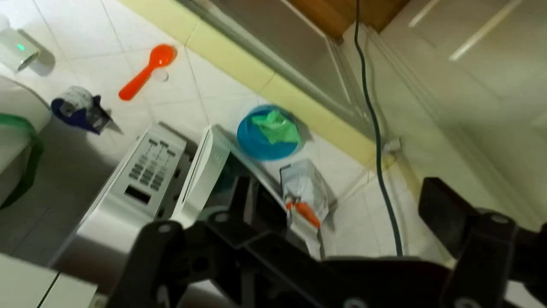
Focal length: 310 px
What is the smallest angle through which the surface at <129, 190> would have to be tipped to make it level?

88 degrees

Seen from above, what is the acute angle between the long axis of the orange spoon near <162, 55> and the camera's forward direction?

50 degrees

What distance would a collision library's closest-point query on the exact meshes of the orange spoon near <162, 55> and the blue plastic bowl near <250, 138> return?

16.6 centimeters

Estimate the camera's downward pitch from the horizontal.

52 degrees

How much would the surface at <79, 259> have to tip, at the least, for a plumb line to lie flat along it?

85 degrees

